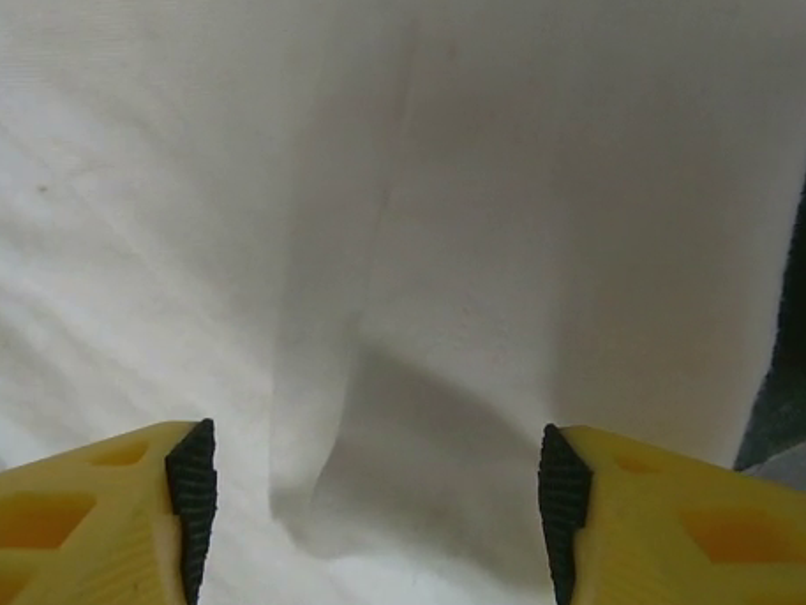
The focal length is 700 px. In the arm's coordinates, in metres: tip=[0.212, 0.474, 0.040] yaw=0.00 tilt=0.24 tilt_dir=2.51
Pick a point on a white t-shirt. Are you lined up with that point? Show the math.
White t-shirt: at (337, 138)
Where the gripper would land: (405, 367)
Gap right in the image ≈ -0.011 m
Gap up in the image ≈ 0.038 m
Image right, in the arm's axes = (cos(yaw), sin(yaw)) = (cos(0.00), sin(0.00)) = (1.000, 0.000)
Image up, in the arm's axes = (-sin(yaw), cos(yaw)) = (0.000, 1.000)
Move = gap right × image right + gap up × image up = -0.011 × (1.000, 0.000) + 0.038 × (0.000, 1.000) = (-0.011, 0.038) m
Target = tip + move = (0.212, 0.474) + (-0.011, 0.038) = (0.201, 0.512) m
Length of the move = √((-0.011)² + 0.038²) = 0.040 m
Lined up (within 0.02 m)? 0.040 ≥ 0.02, so no
